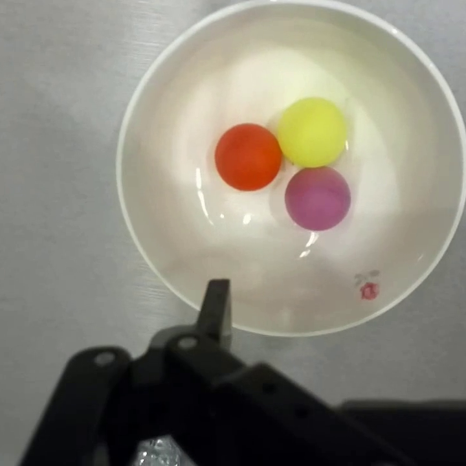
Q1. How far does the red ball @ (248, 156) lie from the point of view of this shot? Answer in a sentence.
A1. It's roughly 26.3 cm from the lens.

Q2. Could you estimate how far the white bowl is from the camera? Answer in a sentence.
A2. The depth is 27.6 cm.

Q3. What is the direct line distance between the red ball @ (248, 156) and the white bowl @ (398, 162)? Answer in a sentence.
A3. I'd say 8.7 cm.

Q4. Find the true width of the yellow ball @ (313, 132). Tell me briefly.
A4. About 3.9 cm, judging by the image.

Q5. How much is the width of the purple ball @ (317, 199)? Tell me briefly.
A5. 3.8 cm or so.

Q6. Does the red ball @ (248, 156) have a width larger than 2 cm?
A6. yep

